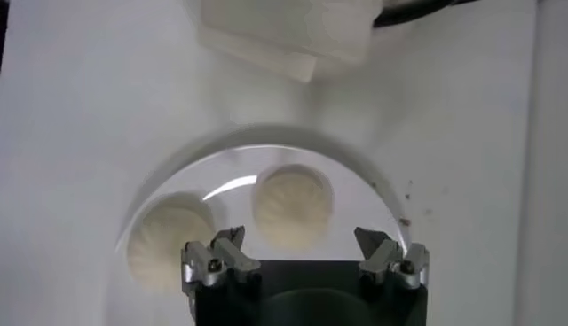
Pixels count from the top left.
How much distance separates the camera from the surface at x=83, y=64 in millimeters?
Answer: Approximately 305 millimeters
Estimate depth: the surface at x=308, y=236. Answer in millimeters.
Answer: Approximately 285 millimeters
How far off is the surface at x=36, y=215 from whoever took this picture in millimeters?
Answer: Approximately 296 millimeters
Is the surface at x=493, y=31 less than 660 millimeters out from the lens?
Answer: Yes
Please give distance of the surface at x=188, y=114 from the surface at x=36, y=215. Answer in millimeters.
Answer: Approximately 183 millimeters
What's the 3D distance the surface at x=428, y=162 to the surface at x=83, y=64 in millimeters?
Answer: Approximately 395 millimeters
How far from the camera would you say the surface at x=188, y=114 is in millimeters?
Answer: Approximately 316 millimeters
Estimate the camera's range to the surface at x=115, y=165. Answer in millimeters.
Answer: Approximately 306 millimeters
